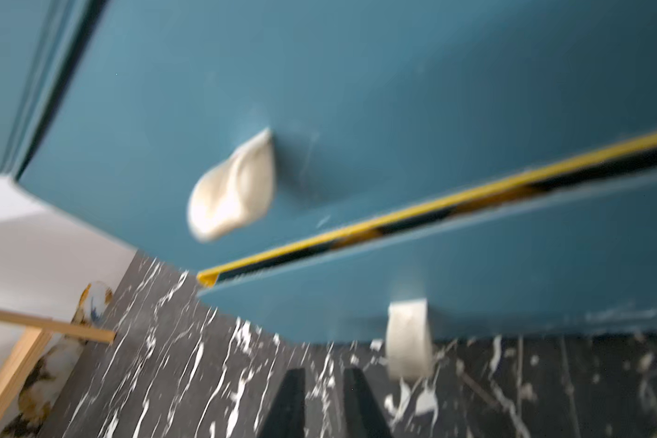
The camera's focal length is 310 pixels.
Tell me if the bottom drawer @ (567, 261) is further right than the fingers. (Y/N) Y
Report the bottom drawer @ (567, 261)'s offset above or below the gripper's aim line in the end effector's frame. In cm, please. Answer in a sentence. According to the wrist camera, the bottom drawer @ (567, 261) sits relative to the claw's center line at 4.2cm up.
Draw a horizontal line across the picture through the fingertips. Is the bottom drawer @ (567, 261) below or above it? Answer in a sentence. The bottom drawer @ (567, 261) appears above the fingertips in the picture.
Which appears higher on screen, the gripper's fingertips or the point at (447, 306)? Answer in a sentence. The point at (447, 306) is higher in the shot.
